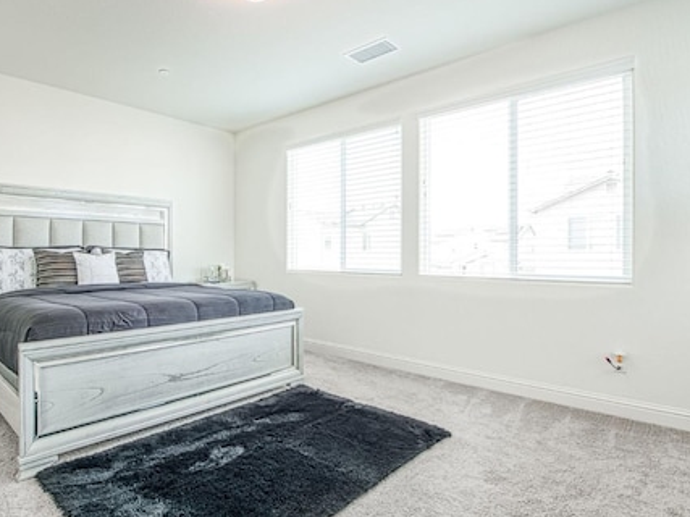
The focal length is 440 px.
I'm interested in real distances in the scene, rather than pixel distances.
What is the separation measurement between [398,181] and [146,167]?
107 inches

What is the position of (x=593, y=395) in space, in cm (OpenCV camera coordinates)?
(160, 89, 318)

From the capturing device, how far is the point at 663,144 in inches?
115

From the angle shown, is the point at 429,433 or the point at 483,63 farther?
the point at 483,63

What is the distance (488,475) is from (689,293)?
170cm

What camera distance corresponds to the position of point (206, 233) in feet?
17.1

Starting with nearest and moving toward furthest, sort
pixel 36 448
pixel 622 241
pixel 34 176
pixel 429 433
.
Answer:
pixel 36 448 → pixel 429 433 → pixel 622 241 → pixel 34 176

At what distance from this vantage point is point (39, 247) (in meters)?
3.61

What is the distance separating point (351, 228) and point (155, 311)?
7.92 ft

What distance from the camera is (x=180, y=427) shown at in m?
2.48

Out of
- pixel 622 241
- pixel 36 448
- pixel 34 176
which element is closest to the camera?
pixel 36 448

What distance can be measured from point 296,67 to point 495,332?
2.66 m

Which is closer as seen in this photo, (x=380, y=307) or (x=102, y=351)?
(x=102, y=351)

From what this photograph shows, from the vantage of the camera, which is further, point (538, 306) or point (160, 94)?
point (160, 94)

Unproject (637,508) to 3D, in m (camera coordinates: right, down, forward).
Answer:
(1.18, 1.02, 2.03)

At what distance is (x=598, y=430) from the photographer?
285 centimetres

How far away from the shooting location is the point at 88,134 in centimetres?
405

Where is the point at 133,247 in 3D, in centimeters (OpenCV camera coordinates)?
(-223, -11, 434)

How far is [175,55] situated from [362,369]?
3095 mm

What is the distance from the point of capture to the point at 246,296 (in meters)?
3.05

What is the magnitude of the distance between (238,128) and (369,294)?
2750 mm

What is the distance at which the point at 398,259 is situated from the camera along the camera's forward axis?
4.13 meters

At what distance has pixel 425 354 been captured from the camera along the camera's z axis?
3.91m
